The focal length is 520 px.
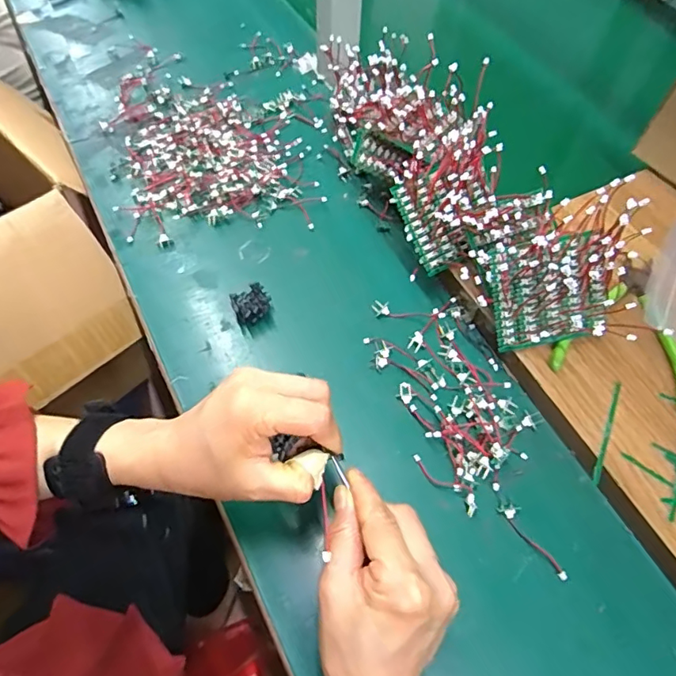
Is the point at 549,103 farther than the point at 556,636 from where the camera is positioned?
Yes

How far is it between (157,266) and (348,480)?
0.297 m

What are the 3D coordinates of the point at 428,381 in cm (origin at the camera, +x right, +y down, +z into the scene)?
(7.5, 3.6, 42.7)

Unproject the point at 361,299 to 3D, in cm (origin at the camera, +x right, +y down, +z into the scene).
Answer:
(2.1, -3.5, 46.9)

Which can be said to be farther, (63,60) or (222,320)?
(63,60)

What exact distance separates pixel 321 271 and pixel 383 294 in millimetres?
64

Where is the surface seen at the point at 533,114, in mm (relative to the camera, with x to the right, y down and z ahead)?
(365, -418, 962)

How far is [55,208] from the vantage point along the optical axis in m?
0.521

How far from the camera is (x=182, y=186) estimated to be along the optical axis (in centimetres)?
52.8

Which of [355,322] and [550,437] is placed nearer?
[550,437]

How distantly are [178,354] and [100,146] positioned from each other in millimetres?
293

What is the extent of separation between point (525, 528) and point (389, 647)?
0.163 meters

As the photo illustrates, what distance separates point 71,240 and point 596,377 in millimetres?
512

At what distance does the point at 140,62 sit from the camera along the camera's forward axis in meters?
0.649

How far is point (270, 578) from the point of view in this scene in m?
0.357

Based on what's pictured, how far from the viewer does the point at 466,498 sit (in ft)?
1.242

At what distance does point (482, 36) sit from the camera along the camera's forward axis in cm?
100.6

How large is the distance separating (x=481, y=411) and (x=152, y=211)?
36.9cm

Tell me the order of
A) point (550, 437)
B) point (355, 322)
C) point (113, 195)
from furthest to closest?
point (113, 195)
point (355, 322)
point (550, 437)

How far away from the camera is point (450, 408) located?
412 mm

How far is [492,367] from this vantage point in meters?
0.437

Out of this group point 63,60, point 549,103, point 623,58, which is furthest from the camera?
point 549,103

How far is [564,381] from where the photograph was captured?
0.404m
